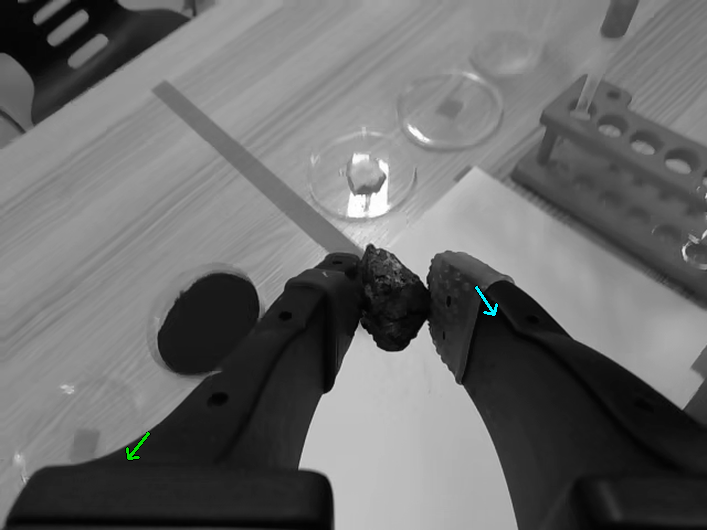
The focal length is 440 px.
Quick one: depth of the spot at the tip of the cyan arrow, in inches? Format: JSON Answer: {"value_in": 4.1}
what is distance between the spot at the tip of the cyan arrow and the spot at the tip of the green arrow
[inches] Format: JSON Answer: {"value_in": 3.2}
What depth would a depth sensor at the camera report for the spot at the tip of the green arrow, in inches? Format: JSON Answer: {"value_in": 2.6}
